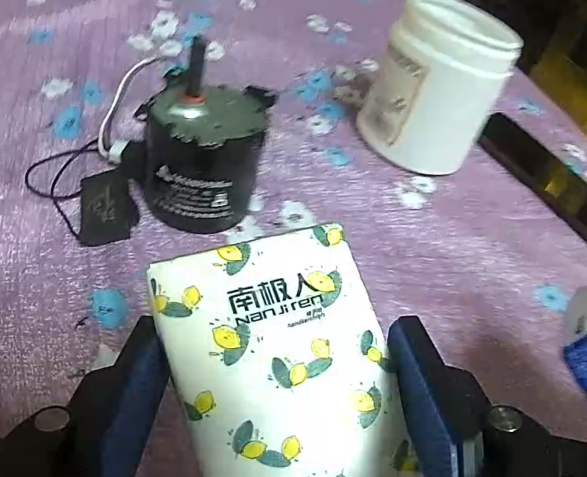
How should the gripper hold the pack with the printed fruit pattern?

Gently by its sides, without crushing it.

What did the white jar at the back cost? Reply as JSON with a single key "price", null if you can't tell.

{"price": null}

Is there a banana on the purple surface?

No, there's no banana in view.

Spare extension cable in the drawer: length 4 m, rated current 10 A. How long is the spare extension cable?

The spare extension cable is 4 m long.

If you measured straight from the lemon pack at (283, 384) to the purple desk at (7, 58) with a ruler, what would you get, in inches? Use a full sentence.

In the real scene, the lemon pack at (283, 384) and the purple desk at (7, 58) are separated by 12.9 inches, point to point.

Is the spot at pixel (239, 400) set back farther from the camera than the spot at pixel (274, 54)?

No.

